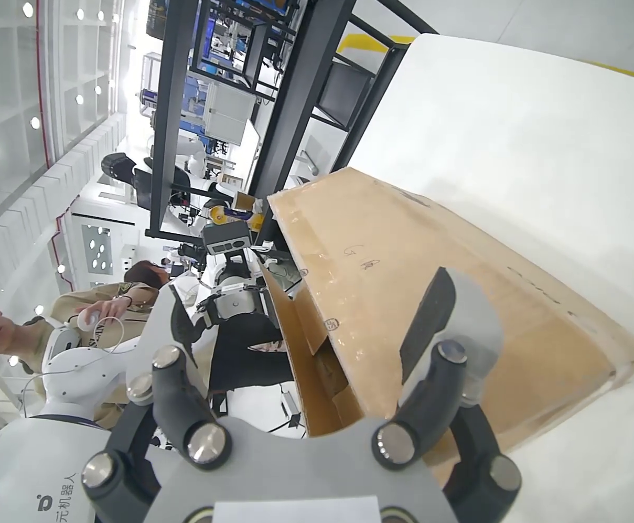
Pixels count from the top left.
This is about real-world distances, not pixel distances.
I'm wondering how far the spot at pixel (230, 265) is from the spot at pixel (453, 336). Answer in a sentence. distance from the spot at pixel (453, 336) to the spot at pixel (230, 265) is roughly 38.1 centimetres
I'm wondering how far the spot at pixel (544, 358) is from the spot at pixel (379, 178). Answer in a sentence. distance from the spot at pixel (379, 178) to the spot at pixel (544, 358) is roughly 46.2 centimetres
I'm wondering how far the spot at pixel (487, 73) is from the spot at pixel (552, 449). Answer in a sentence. distance from the spot at pixel (552, 449) to the spot at pixel (487, 73) is roughly 46.6 centimetres
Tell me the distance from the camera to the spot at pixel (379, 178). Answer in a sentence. The camera is separated from the spot at pixel (379, 178) by 52.8 centimetres.
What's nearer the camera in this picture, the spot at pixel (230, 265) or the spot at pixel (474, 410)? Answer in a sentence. Between the spot at pixel (230, 265) and the spot at pixel (474, 410), the one closer to the camera is the spot at pixel (474, 410).
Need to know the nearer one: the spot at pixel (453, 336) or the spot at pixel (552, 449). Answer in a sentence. Of the spot at pixel (453, 336) and the spot at pixel (552, 449), the shallower in depth is the spot at pixel (453, 336).
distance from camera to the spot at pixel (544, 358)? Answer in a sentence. From the lens, the spot at pixel (544, 358) is about 12.3 centimetres away.
